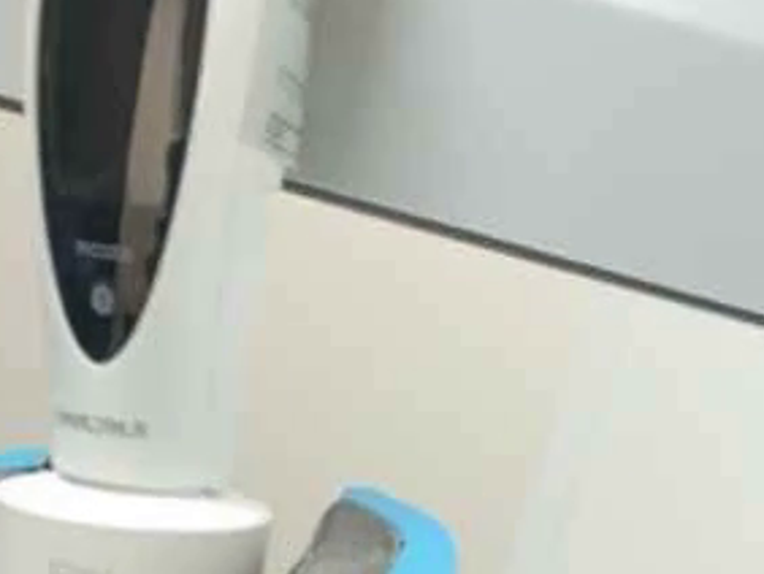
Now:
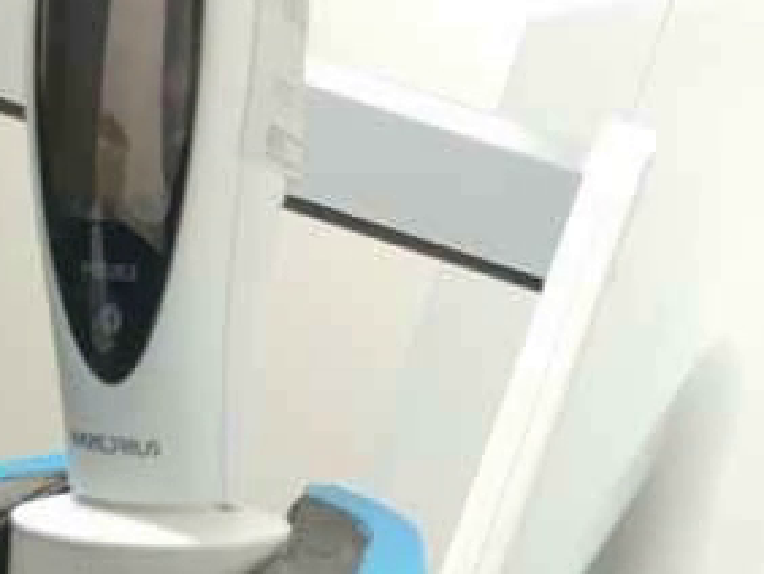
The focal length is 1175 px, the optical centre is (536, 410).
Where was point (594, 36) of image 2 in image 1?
out of view
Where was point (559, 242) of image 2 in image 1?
out of view
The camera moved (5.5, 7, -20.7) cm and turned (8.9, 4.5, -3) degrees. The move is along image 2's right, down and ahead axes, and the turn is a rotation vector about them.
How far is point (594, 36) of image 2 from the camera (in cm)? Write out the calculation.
Match in image 1: out of view, so can't triangulate
Estimated depth ~ 56.4 cm
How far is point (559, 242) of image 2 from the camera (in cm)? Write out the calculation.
Match in image 1: out of view, so can't triangulate
Estimated depth ~ 38.3 cm
